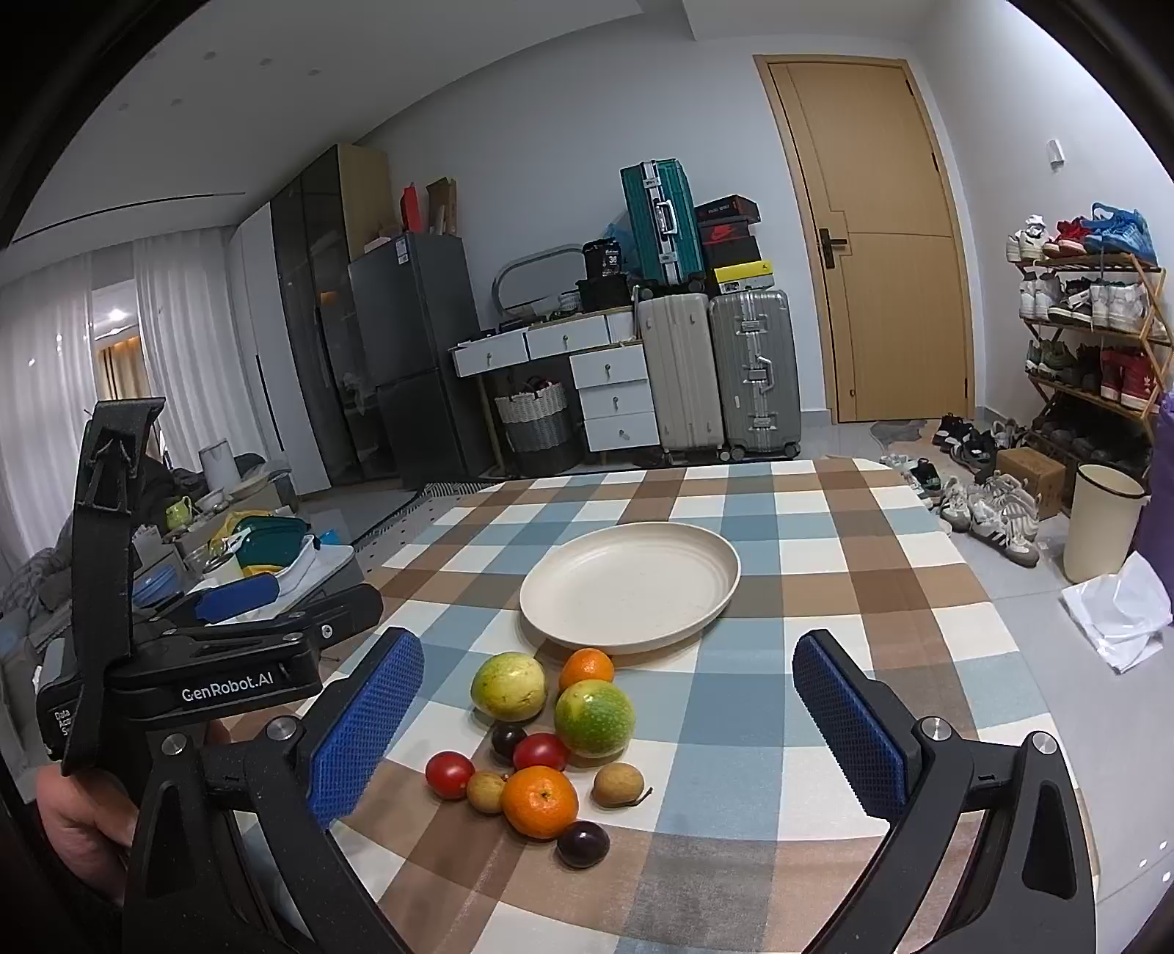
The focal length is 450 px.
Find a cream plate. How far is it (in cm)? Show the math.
Position in the image: (629, 588)
Edge pixels: (520, 603), (740, 572)
Size in pixels = sqrt((740 - 520)^2 + (603 - 572)^2) = 222 px
True size ≈ 19.5 cm
Distance from the camera = focal length * true size / size in pixels = 450 * 19.5 / 222 = 39.5 cm
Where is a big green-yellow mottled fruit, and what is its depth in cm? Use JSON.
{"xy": [593, 713], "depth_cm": 22.9}
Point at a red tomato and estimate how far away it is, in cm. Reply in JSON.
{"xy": [446, 773], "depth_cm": 22.2}
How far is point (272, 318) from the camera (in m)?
2.39
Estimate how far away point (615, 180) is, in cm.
194.0
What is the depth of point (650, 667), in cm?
31.9
